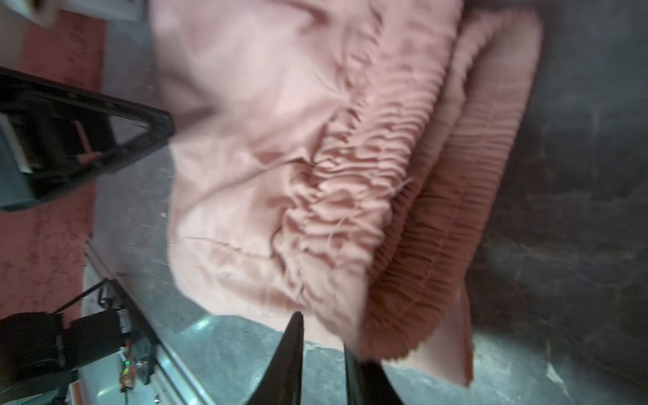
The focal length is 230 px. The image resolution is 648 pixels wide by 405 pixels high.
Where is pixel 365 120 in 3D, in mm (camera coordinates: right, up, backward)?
(19, 29, -94)

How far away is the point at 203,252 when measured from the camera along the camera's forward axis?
6.76 inches

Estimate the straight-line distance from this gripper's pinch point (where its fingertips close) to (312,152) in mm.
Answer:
75

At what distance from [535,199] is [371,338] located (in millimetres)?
96

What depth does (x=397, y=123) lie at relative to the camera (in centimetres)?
8.4

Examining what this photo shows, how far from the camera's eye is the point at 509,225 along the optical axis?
0.108 meters

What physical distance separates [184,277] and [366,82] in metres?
0.208

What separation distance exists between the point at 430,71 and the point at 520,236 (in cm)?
8.4

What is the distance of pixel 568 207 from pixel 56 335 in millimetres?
498

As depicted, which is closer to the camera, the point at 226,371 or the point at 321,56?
the point at 321,56

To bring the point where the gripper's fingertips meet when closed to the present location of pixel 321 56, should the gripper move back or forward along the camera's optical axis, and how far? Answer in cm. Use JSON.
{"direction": "forward", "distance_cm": 1.8}

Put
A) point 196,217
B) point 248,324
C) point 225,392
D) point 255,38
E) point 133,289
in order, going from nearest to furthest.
point 255,38
point 196,217
point 248,324
point 225,392
point 133,289

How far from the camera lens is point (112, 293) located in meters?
0.406

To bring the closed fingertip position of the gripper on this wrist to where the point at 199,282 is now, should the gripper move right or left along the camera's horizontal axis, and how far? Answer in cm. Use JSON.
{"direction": "left", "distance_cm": 9.7}

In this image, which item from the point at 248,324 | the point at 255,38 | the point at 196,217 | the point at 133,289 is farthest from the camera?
the point at 133,289

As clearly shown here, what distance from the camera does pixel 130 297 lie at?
15.14 inches

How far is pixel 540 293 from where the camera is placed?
102 mm

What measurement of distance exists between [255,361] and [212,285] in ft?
0.291

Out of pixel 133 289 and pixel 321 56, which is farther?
pixel 133 289

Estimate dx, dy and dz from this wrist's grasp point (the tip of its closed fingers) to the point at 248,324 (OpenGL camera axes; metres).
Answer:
(-0.066, -0.063, -0.120)

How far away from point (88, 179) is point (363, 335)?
16.9cm

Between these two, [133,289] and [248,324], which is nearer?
[248,324]

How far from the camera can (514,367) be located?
0.107 metres

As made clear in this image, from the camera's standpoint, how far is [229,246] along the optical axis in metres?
0.151

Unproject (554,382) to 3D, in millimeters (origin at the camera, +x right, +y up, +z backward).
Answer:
(103, -77, -99)

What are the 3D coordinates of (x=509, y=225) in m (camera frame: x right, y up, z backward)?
(0.090, -0.013, -0.108)

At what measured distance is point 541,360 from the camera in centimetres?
10.2
